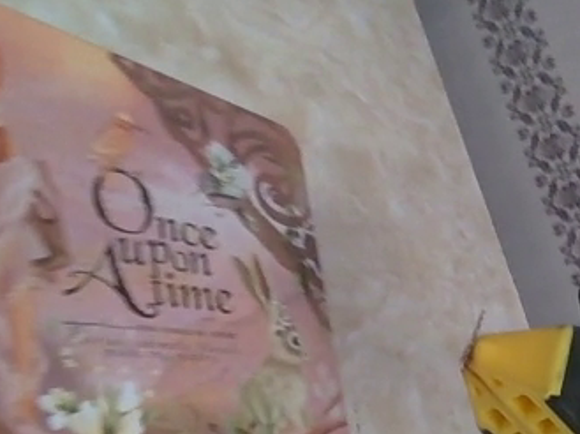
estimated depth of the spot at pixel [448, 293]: 60.5 cm
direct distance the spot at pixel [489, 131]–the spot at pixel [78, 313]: 64.8 cm
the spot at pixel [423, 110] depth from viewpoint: 71.7 cm
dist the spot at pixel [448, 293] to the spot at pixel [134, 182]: 38.4 cm
